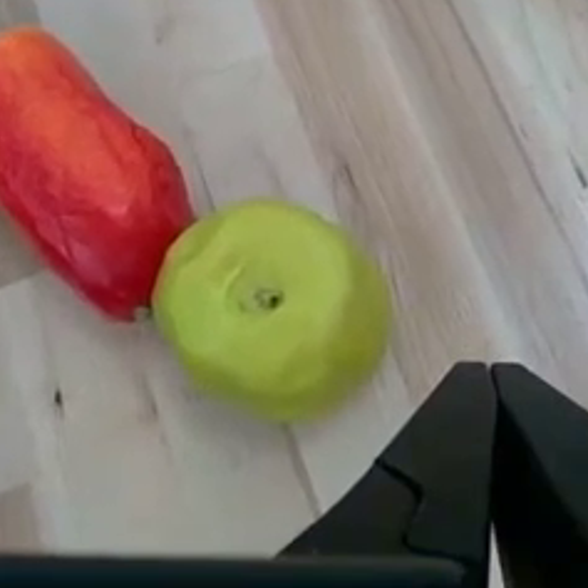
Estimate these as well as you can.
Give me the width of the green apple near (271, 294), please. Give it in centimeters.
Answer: Best guess: 7.2cm.
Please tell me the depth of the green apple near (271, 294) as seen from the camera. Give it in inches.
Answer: Looks like 9.5in.
